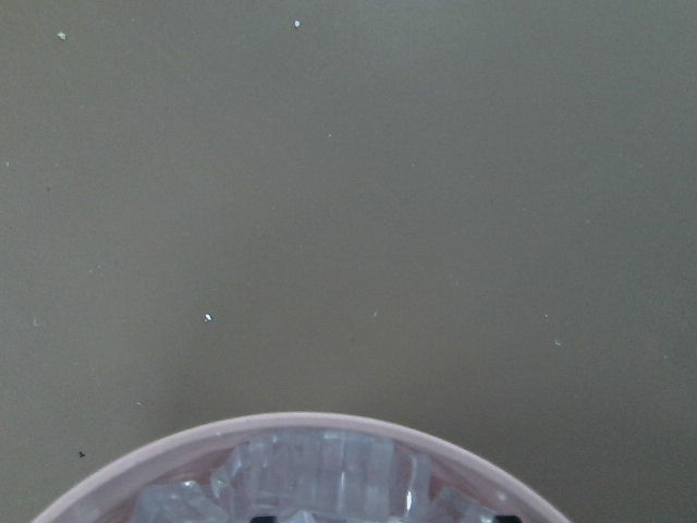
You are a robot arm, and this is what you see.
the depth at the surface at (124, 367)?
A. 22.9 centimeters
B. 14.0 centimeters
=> A
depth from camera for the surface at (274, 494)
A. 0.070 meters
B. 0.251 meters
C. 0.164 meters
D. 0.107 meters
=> C
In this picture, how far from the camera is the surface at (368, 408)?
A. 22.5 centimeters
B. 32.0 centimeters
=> A
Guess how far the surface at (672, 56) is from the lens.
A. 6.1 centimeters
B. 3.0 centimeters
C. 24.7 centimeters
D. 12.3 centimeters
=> C
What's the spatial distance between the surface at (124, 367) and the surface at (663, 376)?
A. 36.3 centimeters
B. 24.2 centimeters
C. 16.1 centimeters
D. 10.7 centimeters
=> B
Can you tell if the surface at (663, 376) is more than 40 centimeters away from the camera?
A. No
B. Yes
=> A
